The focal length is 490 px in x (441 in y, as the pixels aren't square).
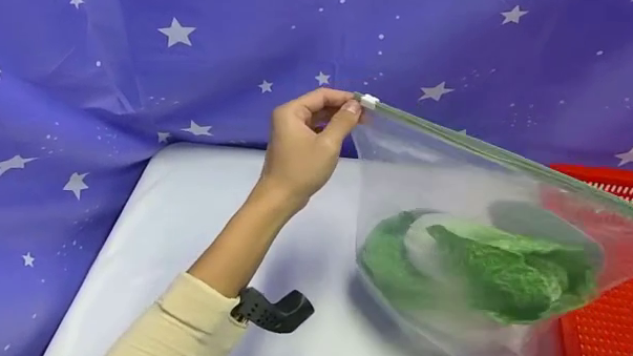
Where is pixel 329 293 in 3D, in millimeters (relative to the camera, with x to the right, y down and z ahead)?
(16, 157, 627)

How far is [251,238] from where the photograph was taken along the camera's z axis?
39.7 cm

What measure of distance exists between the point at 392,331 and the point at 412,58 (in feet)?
1.186

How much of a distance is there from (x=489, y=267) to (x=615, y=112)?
0.415 meters

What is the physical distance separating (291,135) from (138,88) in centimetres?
32.6

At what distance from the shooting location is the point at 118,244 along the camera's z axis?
652mm

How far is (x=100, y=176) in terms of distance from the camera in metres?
0.691

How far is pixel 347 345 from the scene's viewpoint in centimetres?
58.5

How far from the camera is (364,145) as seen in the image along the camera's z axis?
457mm

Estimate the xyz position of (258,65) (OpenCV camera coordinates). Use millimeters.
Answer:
(-77, -163, 632)

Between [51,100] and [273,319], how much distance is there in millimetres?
375

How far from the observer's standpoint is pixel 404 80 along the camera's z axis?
63.6 cm

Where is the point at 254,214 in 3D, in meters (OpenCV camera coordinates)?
(-0.049, 0.032, 0.396)

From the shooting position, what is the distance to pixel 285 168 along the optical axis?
404 millimetres

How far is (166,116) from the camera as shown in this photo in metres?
0.706

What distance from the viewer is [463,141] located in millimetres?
383
